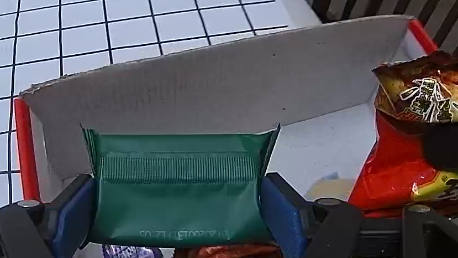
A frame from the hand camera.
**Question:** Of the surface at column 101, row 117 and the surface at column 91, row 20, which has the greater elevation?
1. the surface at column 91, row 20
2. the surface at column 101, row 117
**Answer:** 2

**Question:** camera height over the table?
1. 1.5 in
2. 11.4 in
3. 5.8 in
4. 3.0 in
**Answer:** 2

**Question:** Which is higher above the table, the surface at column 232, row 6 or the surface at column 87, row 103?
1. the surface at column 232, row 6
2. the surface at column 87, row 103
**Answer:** 2

